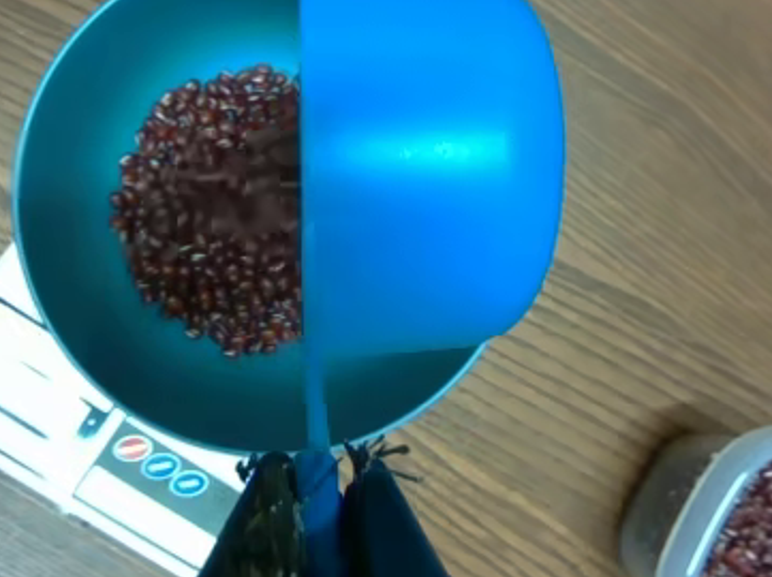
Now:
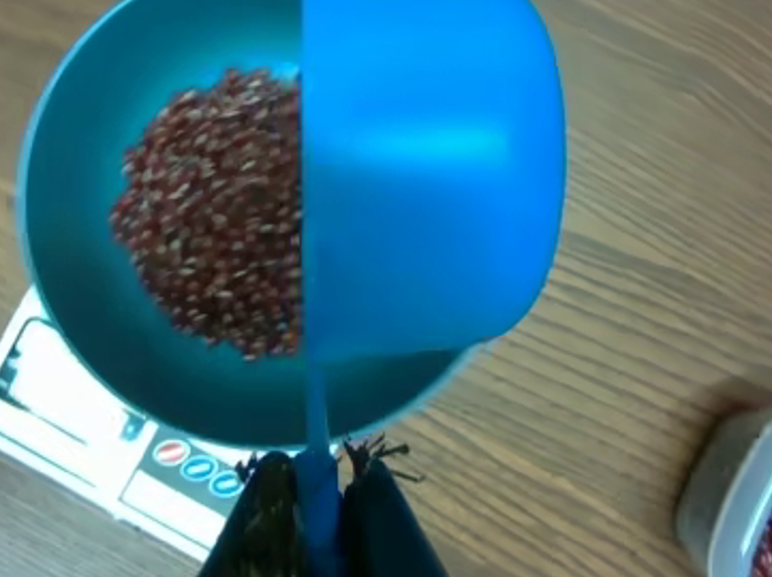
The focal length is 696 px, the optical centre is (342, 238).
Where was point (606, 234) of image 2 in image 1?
[576, 257]
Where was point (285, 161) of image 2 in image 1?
[284, 157]
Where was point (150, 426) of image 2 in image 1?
[114, 419]
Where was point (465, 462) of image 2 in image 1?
[424, 472]
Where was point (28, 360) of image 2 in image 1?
out of view
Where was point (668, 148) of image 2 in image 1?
[640, 180]
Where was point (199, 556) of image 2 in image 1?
[152, 557]
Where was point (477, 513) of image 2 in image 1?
[433, 523]
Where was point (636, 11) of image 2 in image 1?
[622, 45]
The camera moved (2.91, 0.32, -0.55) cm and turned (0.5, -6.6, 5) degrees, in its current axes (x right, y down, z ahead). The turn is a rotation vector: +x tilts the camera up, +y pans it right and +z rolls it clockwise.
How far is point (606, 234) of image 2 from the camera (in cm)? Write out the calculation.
Same point in image 1: (576, 257)
Lens distortion: small
Without the rotation = (576, 257) rotated by (-0.5, 6.6, -5) degrees = (670, 239)
Parallax in x = 670 - 606 = 64 px
Pixels from centre = 670 - 342 = 328 px
Depth = (focal length * move right - pixels from centre * move ahead) / parallax = (696 * 2.91 - 328 * (-0.55)) / 64 = (2025.36 - (-180.4)) / 64 = 2205.76 / 64 = 34.5 cm
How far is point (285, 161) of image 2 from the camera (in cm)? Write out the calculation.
Same point in image 1: (284, 157)
Lens distortion: small
Without the rotation = (284, 157) rotated by (-0.5, 6.6, -5) degrees = (358, 165)
Parallax in x = 358 - 285 = 73 px
Pixels from centre = 358 - 342 = 16 px
Depth = (focal length * move right - pixels from centre * move ahead) / parallax = (696 * 2.91 - 16 * (-0.55)) / 73 = (2025.36 - (-8.8)) / 73 = 2034.16 / 73 = 27.9 cm
